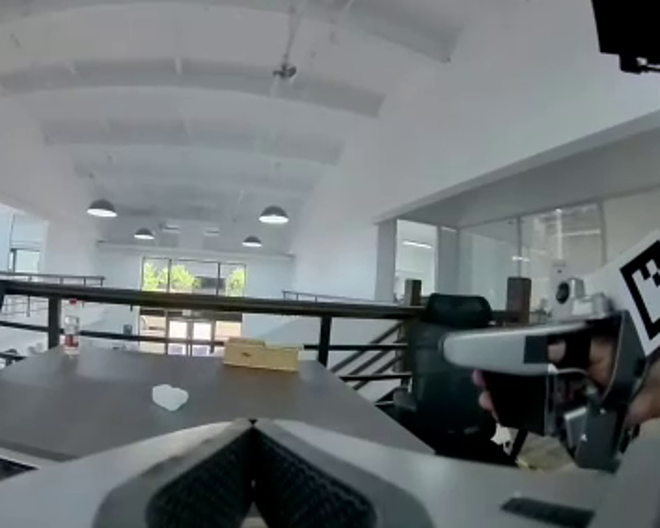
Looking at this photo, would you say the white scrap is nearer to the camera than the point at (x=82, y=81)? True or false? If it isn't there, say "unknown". True
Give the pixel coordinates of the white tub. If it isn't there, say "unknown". unknown
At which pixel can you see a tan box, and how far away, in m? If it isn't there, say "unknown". (x=260, y=351), 1.07 meters
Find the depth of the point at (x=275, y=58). 3.05 meters
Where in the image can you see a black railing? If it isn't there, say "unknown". (x=211, y=303)
